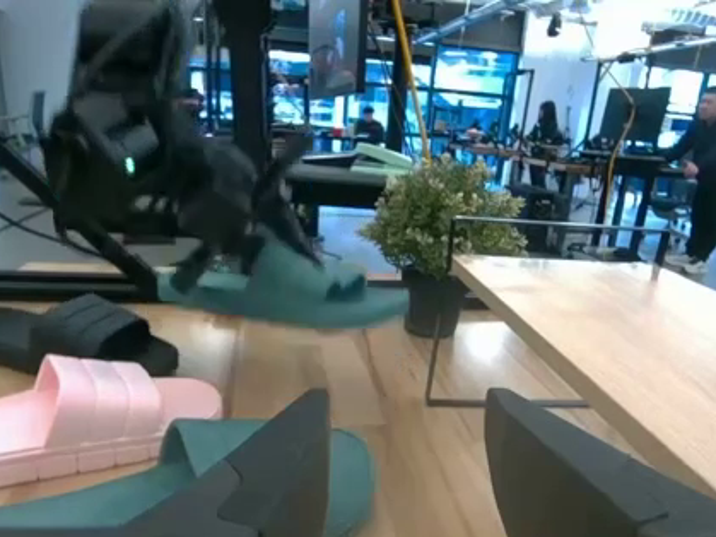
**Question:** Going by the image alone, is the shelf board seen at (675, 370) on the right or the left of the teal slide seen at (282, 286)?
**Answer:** Right

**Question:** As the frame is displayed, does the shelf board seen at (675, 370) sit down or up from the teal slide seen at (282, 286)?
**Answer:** Down

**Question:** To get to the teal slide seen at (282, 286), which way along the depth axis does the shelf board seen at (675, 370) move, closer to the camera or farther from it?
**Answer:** Farther

